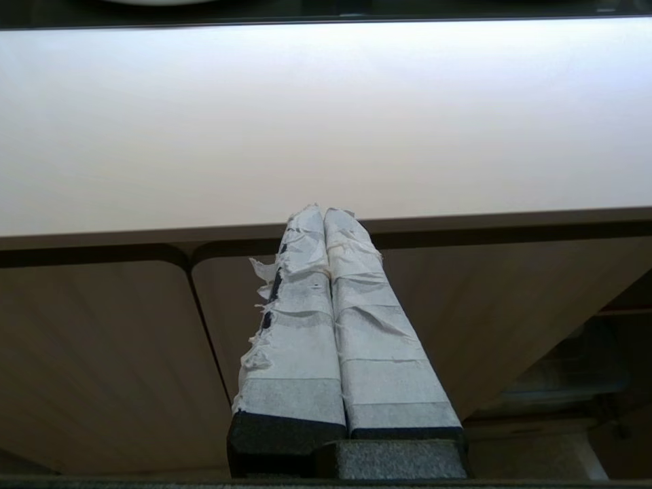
Could you estimate how far point (89, 316) is from the camera, in centimeters? Roughly is fine. Digits only. 38
Does point (521, 53) lie farther from the camera than point (532, 153)? Answer yes or no. yes
Tell me how far it is between point (521, 53) and point (15, 426). Report lengths in centimeters. Roughly is fine. Digits only. 83
nearer the camera? point (15, 426) or point (202, 285) point (202, 285)
